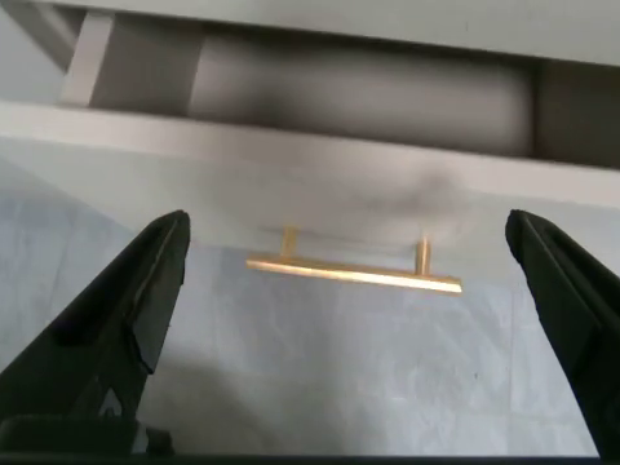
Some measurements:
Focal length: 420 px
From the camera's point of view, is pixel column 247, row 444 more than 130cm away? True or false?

False

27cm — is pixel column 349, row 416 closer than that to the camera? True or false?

False

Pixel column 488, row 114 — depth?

Depth: 35.2cm.

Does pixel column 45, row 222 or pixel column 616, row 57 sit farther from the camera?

Pixel column 45, row 222, I'd say.

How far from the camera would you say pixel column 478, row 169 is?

The depth is 20.6cm.

